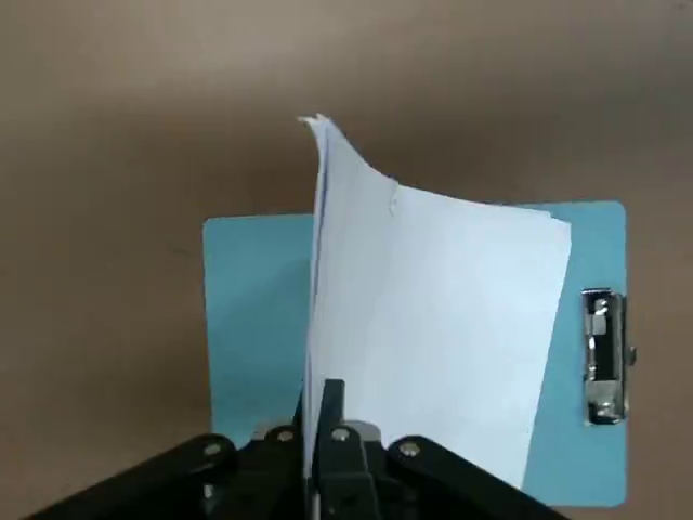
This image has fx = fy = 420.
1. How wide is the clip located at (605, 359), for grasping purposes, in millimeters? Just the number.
32
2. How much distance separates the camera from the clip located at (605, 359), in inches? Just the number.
11.6
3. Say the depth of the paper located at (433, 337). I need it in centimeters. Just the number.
28.2
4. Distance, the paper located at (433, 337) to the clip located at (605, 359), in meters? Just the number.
0.127
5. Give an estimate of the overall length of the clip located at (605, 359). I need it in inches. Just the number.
3.8
